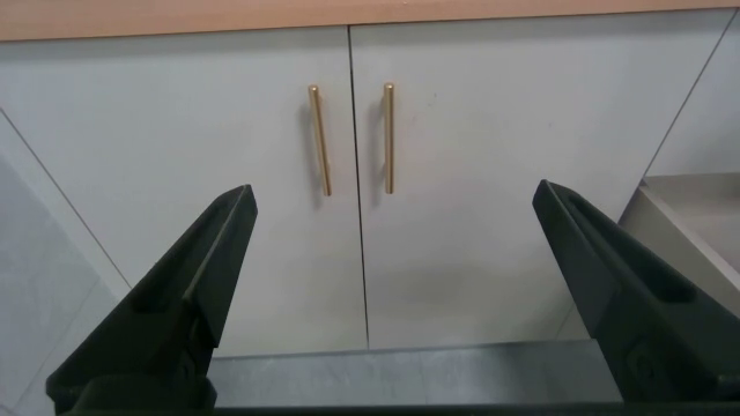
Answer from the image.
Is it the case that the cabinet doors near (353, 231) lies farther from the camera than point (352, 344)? No
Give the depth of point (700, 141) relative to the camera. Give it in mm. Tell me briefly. Measured from the camera, point (700, 141) is 461 mm away.
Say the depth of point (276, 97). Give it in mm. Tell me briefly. In camera coordinates, point (276, 97) has a depth of 399 mm.
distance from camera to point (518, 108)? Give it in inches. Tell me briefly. The distance from the camera to point (518, 108) is 16.4 in.
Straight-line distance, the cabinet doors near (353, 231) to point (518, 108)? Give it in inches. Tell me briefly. The cabinet doors near (353, 231) and point (518, 108) are 10.5 in apart.
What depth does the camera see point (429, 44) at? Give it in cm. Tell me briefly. In camera coordinates, point (429, 44) has a depth of 36.7 cm.
